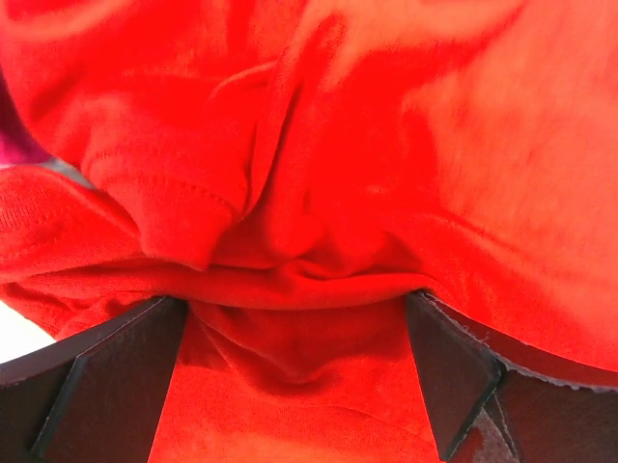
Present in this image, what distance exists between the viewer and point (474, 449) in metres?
0.088

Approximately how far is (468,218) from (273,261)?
79 millimetres

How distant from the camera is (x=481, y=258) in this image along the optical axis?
0.151 metres

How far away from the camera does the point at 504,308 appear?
153 millimetres

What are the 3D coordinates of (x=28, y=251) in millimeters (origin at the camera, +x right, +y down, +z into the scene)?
(-97, 6, 126)

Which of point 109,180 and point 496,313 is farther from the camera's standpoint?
point 496,313

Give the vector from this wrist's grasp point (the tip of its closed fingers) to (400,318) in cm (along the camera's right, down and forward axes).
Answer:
(4.5, 1.2, 1.3)

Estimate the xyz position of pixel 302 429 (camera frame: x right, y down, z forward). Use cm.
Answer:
(-0.6, 9.0, 17.2)

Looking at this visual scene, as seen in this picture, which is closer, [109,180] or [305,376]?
[109,180]

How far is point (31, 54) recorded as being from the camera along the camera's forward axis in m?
0.120

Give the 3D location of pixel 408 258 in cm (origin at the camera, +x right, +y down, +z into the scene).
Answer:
(3.7, 1.0, 14.7)

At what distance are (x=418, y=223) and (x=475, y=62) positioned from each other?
0.063 m

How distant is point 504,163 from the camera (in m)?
0.147

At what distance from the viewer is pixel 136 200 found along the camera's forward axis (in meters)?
0.121

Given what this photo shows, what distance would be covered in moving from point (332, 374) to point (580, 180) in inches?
5.03

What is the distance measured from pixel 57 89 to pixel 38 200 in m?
0.038

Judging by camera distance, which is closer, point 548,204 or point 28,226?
point 28,226

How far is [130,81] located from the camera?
5.04 inches

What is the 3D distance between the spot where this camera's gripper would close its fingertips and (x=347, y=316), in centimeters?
2.6

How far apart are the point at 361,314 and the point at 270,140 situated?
0.081 m

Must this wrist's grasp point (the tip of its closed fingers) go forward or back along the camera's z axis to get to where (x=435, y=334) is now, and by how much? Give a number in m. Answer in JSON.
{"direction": "back", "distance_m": 0.035}

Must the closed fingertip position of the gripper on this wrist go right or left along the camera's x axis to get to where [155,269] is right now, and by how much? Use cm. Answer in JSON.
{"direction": "left", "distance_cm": 5.0}

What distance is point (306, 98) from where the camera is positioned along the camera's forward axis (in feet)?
0.429

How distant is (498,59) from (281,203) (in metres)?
0.097

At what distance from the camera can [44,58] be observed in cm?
12.2
